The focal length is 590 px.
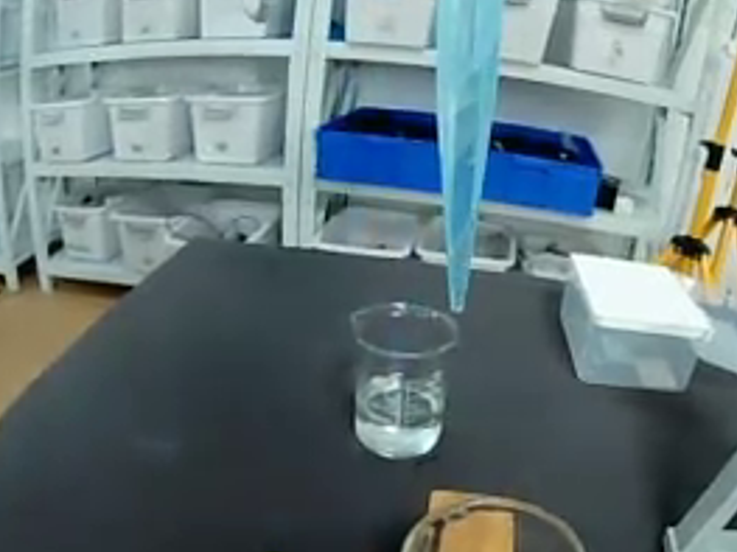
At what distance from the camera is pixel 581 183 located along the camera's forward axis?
5.254 ft

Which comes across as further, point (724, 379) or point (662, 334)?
point (724, 379)

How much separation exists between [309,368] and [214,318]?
0.125 metres

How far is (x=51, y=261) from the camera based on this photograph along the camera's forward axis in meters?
2.240

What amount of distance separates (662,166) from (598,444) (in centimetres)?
187.9

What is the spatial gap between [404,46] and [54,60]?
129.8 cm

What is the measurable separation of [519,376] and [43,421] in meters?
0.377

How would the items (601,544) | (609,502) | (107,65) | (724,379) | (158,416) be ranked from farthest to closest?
(107,65) → (724,379) → (158,416) → (609,502) → (601,544)

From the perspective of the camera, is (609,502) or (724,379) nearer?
(609,502)

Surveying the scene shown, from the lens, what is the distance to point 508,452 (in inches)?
14.77

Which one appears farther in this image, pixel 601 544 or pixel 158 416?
pixel 158 416

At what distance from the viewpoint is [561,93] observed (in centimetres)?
207.7

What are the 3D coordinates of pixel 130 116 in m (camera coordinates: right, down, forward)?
(-0.851, -0.569, 1.912)

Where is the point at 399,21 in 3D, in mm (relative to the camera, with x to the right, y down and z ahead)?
(56, -721, 1568)

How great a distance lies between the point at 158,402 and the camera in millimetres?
415

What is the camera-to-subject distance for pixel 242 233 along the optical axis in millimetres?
2075

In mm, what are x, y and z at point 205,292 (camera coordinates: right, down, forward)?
(-164, 13, 580)

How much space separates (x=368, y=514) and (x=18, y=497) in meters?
0.232

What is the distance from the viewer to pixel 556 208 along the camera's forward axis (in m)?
1.658

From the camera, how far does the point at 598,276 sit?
0.493 metres

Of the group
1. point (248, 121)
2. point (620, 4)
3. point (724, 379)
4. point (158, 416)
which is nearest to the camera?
point (158, 416)

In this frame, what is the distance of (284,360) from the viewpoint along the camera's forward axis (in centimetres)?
47.4

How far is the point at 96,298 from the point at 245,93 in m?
0.974
